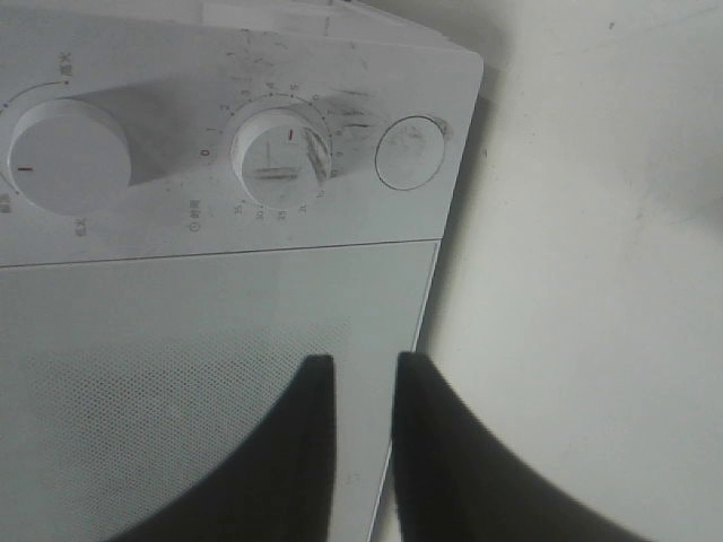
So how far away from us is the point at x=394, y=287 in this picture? Roughly 292 mm
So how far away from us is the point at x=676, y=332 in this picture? Roughly 191 mm
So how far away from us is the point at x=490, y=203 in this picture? Roughly 277 mm
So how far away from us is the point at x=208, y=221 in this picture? Roughly 233 mm
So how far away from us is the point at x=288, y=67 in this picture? Roughly 215 mm
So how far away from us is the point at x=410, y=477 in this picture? Roughly 95 mm
